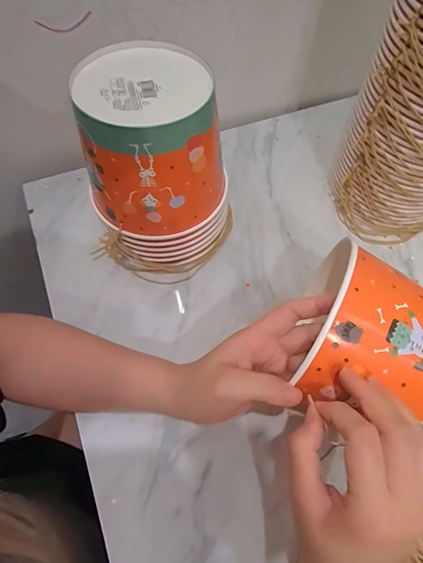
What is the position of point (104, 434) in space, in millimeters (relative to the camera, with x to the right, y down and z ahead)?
(-106, 154, 387)

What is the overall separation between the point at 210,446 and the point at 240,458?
0.104ft

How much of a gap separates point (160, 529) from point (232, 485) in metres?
0.074

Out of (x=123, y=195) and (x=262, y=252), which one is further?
(x=262, y=252)

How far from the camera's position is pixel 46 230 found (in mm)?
506

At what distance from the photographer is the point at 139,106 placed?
0.336m

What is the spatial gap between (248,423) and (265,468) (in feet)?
0.144

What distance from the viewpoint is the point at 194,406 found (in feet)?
0.950

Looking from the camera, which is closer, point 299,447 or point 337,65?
point 299,447

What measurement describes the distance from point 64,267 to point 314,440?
0.363 m

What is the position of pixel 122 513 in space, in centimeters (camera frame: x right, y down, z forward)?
(-8.0, 21.4, 35.5)

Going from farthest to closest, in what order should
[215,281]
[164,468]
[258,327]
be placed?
[215,281] > [164,468] > [258,327]

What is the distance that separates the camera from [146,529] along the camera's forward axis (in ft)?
1.142

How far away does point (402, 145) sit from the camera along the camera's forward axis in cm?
38.1

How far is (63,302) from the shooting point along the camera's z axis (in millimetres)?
453

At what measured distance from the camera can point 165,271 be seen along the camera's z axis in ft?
1.536

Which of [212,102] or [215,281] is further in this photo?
[215,281]

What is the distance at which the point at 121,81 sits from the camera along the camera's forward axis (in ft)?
1.147

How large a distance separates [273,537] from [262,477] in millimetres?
48

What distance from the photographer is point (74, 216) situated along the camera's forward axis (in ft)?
1.694

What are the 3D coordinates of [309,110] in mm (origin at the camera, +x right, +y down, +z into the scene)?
(167, -289, 604)

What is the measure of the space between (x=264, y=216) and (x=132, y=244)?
0.186 meters

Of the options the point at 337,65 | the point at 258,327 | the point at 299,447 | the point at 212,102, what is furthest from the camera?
the point at 337,65
